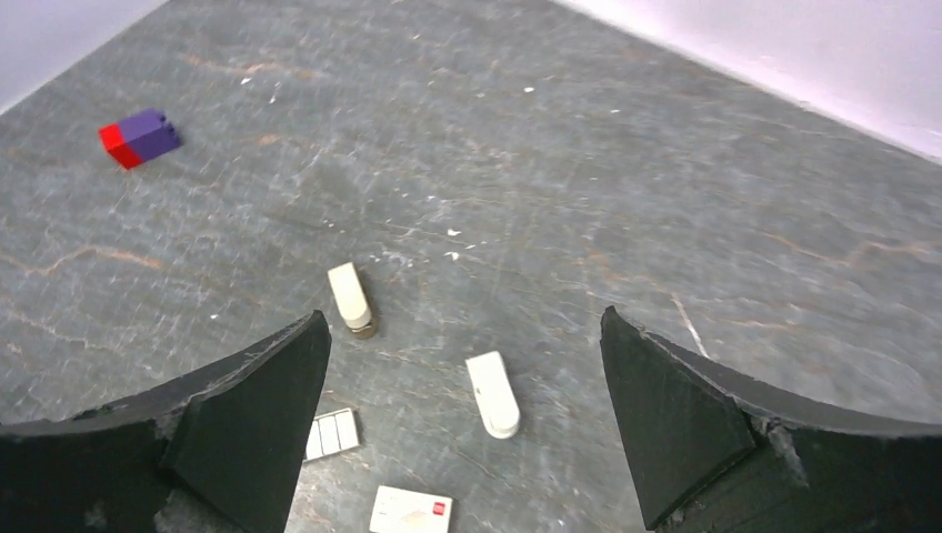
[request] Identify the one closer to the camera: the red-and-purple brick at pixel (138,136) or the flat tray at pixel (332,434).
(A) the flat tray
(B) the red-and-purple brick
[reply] (A) the flat tray
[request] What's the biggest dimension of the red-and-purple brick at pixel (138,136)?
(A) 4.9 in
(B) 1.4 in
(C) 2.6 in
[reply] (C) 2.6 in
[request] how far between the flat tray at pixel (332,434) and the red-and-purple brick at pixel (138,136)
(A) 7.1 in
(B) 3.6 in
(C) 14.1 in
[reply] (C) 14.1 in
